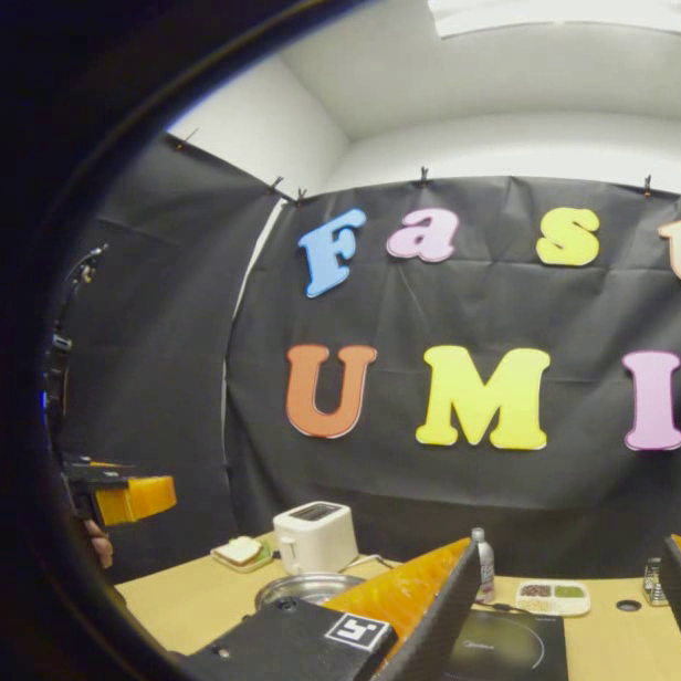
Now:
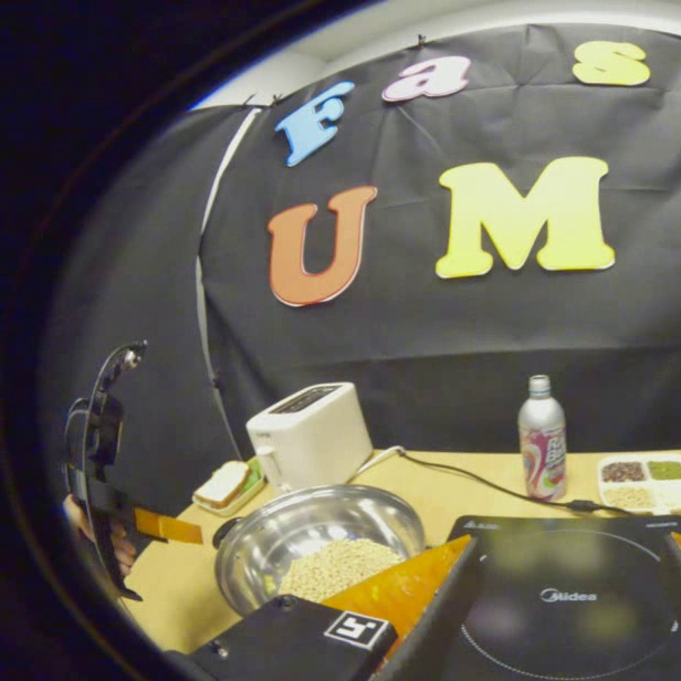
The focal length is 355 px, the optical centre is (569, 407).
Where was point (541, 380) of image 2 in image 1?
[478, 531]
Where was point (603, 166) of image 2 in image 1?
[546, 359]
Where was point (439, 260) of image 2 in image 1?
[419, 428]
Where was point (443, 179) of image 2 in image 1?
[427, 356]
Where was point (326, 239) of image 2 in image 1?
[334, 385]
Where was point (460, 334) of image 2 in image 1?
[429, 485]
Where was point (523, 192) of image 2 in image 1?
[484, 380]
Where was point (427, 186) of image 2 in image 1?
[414, 359]
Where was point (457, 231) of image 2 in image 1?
[433, 406]
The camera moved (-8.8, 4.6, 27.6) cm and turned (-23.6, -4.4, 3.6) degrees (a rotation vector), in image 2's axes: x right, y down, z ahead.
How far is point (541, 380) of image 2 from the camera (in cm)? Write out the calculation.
In image 1: (478, 531)
Lens distortion: too large to triangulate
Estimated depth ~ 47.1 cm
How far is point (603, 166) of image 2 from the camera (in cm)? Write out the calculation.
In image 1: (546, 359)
Lens distortion: too large to triangulate
Estimated depth ~ 59.8 cm
